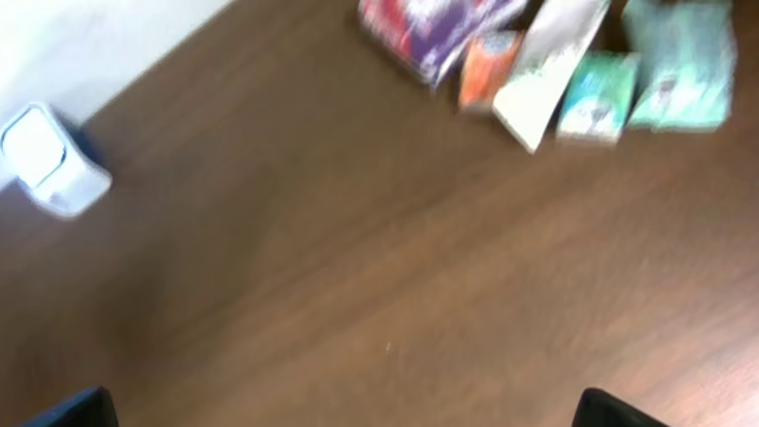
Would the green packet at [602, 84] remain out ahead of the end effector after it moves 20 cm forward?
yes
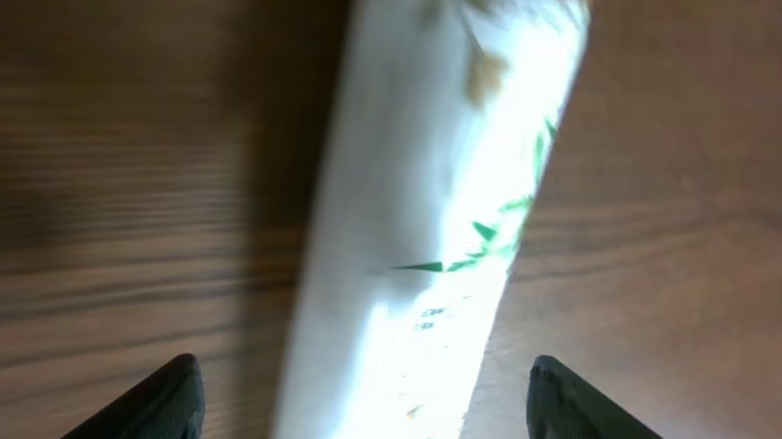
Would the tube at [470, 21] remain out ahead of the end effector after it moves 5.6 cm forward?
no
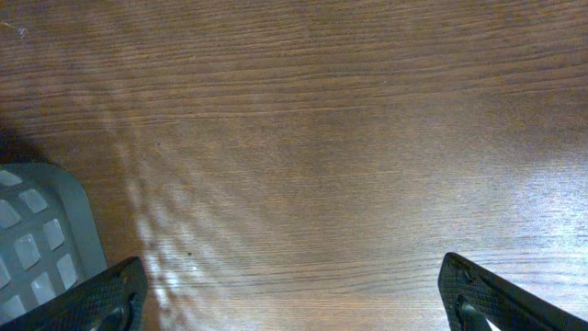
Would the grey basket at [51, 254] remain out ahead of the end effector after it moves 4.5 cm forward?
yes
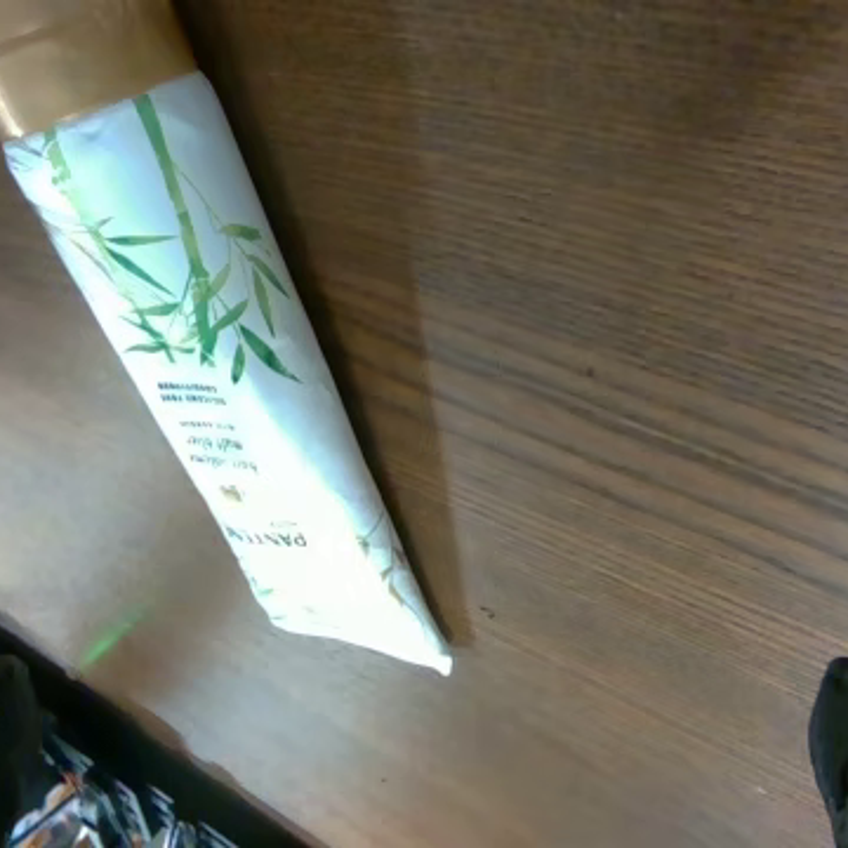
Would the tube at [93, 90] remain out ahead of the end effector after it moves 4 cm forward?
yes
